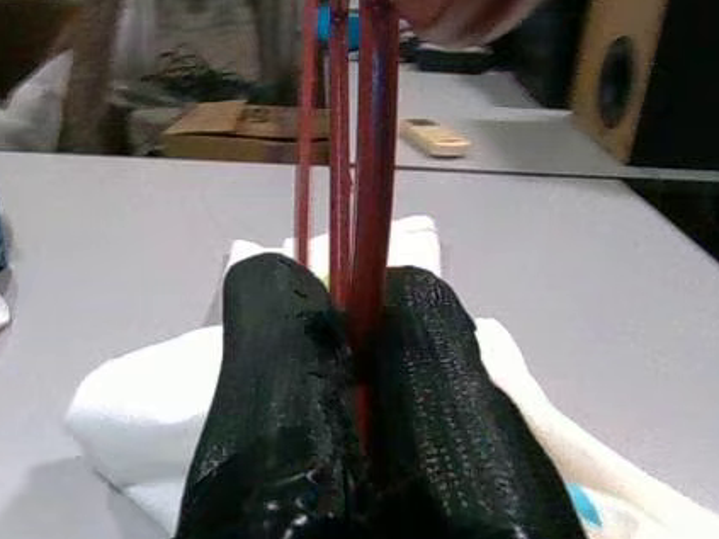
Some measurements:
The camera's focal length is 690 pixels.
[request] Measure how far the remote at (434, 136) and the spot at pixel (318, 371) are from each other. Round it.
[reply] roughly 80 centimetres
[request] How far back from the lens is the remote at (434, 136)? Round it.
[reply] roughly 85 centimetres
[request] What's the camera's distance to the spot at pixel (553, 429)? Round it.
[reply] roughly 32 centimetres
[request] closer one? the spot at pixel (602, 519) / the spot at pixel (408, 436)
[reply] the spot at pixel (408, 436)
